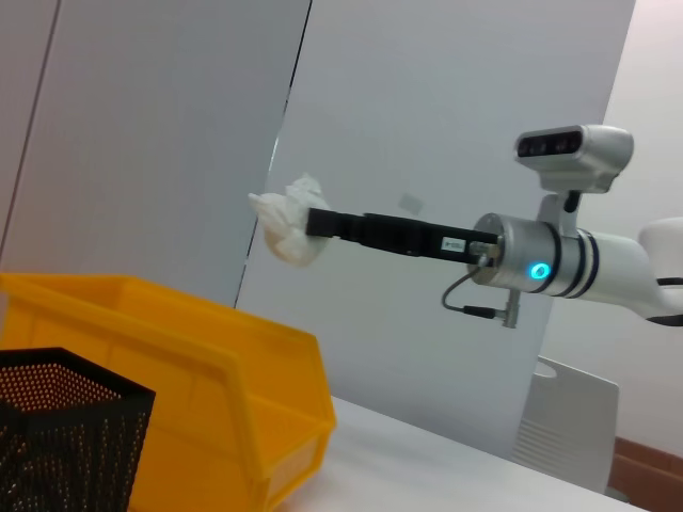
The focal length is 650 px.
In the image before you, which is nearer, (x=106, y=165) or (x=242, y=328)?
(x=242, y=328)

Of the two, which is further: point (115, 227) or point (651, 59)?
point (651, 59)

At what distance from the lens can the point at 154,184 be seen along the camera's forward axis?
0.662 meters

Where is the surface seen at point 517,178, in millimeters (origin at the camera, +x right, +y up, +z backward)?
(236, 104, -844)

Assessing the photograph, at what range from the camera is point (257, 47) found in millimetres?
780

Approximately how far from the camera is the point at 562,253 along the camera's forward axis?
0.519 m

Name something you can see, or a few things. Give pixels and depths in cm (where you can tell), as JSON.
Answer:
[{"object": "paper ball", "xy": [287, 218]}, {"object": "yellow trash can", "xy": [213, 372], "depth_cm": 39.2}]

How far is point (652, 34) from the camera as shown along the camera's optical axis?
203.8 centimetres

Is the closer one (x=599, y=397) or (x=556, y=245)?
(x=556, y=245)

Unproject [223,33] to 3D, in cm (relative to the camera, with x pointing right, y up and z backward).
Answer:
(-12.0, 24.5, -71.0)

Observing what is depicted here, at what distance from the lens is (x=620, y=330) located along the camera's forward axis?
2394 millimetres

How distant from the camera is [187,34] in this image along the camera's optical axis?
0.653 m

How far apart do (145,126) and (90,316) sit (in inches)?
10.54

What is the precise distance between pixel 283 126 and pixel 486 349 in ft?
1.322

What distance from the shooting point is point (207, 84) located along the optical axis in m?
0.706

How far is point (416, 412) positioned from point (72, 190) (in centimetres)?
52.0

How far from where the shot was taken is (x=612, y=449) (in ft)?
5.246

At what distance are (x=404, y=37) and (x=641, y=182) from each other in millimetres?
1476
